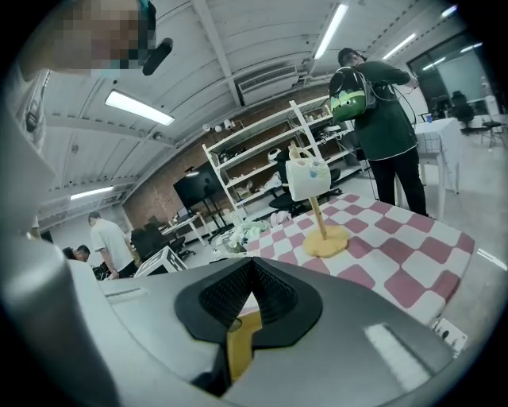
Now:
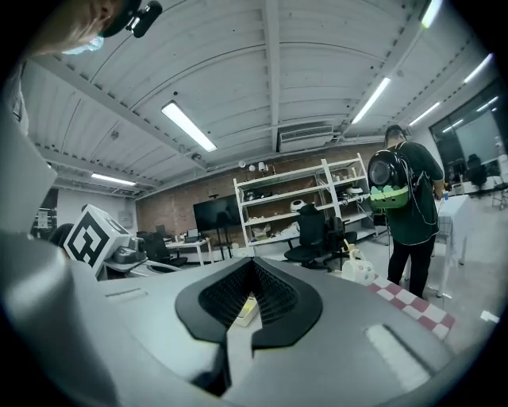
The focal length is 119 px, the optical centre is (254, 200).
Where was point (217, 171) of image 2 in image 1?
[186, 144]
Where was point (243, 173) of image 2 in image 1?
[212, 137]
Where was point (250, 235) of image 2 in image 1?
[236, 197]
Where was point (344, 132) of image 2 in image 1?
[310, 71]
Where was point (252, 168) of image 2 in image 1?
[218, 128]
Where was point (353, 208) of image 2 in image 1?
[334, 148]
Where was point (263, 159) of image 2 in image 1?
[229, 117]
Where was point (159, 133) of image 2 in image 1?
[114, 128]
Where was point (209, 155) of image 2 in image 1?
[172, 129]
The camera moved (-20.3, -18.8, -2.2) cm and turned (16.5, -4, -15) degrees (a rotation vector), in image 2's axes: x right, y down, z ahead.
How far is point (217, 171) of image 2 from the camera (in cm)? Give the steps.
Match in image 1: (186, 144)
Lens distortion: too large to triangulate
Depth by eye ≈ 320.8 cm
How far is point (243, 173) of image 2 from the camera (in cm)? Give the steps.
Match in image 1: (212, 137)
Lens distortion: too large to triangulate
Depth by eye ≈ 315.2 cm
